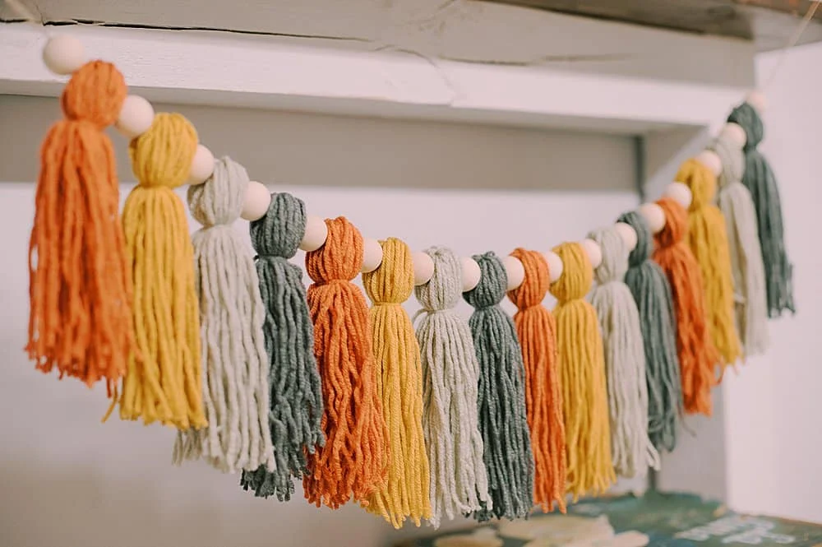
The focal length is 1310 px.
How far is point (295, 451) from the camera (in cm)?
58.6
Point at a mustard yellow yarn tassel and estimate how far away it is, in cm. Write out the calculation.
Location: (162, 283)
Edges: (159, 113), (164, 424)
Span in pixels = √((164 - 159)² + (424 - 113)²) = 311 px
Actual span ≈ 13.0 cm
Depth = focal length · actual span / span in pixels = 1310 · 13.0 / 311 = 54.8 cm
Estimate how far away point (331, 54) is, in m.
0.702
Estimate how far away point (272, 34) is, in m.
0.684
